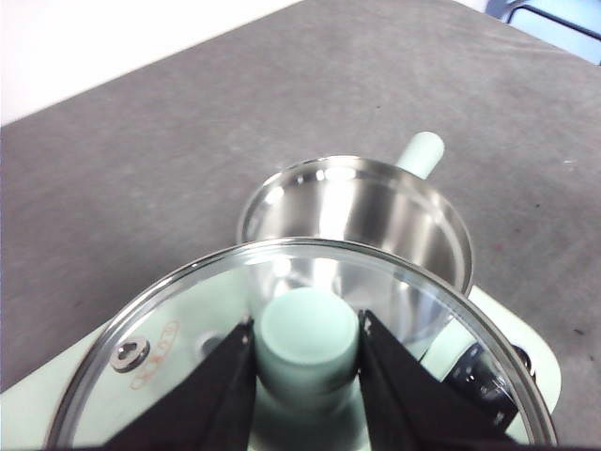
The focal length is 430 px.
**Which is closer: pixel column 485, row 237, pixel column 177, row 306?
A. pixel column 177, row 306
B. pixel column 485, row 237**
A.

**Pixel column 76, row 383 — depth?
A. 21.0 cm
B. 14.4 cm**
B.

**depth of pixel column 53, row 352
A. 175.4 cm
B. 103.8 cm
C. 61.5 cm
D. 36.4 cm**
D.

